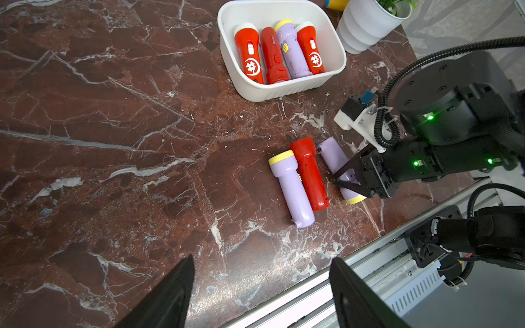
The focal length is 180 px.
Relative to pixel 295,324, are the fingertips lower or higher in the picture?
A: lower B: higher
B

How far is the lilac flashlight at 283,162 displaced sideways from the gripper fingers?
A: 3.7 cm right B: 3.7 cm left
A

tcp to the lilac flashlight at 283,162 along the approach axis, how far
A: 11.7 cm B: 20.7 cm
B

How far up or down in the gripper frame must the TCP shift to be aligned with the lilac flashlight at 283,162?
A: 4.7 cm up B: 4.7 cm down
B

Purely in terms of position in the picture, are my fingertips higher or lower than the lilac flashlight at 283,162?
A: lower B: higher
A

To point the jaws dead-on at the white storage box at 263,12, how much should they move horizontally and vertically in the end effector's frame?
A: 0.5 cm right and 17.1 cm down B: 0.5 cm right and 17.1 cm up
B

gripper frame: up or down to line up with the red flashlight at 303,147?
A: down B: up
A

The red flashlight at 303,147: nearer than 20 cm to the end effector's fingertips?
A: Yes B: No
B

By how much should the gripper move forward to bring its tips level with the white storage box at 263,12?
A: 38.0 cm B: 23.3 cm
A

